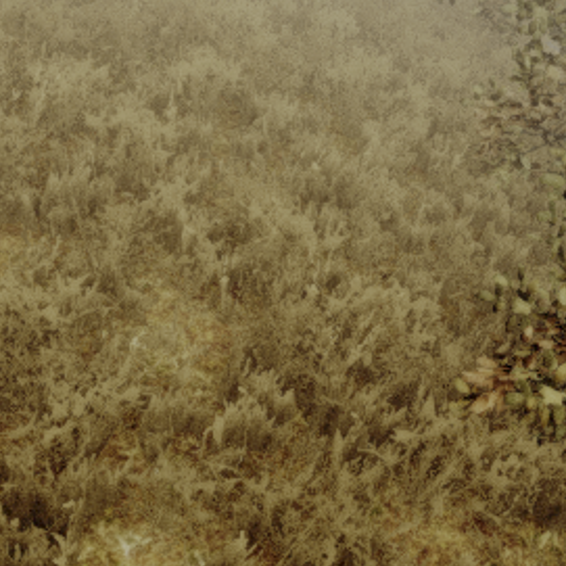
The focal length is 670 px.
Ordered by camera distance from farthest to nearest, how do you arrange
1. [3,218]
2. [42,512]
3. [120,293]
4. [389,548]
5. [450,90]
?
[450,90]
[3,218]
[120,293]
[389,548]
[42,512]

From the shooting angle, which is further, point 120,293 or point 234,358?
point 120,293

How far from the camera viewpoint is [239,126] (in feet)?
17.9

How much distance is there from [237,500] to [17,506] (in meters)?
0.84

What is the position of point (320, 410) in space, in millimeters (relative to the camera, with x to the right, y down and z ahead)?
(226, 631, 3665)

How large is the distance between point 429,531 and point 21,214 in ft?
9.35

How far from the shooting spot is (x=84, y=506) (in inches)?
120

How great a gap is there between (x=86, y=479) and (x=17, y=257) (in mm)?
1615

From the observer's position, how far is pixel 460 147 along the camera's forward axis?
5579 millimetres

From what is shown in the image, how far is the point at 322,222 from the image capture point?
15.3 feet

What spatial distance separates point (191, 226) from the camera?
13.3 feet

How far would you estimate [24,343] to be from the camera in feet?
11.3

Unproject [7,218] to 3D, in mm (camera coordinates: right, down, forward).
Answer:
(-1535, -420, 4248)

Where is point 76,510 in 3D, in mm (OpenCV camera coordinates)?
(-726, 810, 2914)

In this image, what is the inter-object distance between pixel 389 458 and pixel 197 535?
895 millimetres

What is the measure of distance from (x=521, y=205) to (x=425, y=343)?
205 cm

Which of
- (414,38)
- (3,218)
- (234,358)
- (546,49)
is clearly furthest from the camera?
(546,49)

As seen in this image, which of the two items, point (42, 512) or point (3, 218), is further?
point (3, 218)

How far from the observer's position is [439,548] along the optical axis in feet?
11.3

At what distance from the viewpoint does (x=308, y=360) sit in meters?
3.61

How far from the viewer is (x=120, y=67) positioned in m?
5.29

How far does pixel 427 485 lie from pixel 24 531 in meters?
1.76

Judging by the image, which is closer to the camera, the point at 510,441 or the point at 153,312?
the point at 510,441
